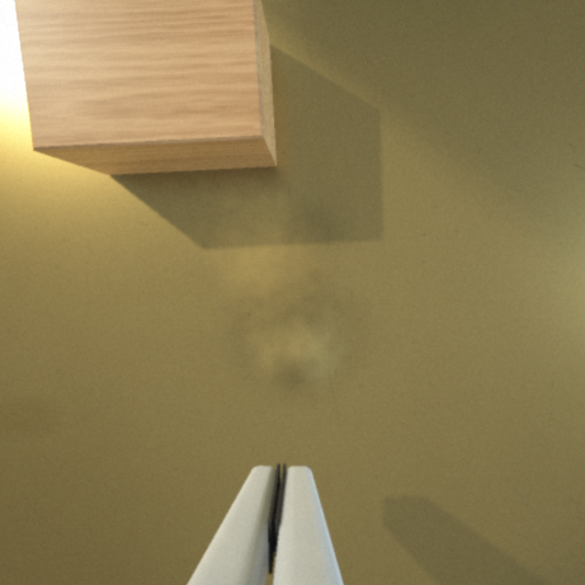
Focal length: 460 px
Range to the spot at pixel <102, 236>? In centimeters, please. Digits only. 19
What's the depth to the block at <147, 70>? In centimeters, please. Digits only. 13
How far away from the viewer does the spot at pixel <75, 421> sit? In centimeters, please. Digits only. 20
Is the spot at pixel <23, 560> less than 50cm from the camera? yes
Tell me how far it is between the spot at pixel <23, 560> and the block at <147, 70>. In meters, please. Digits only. 0.22
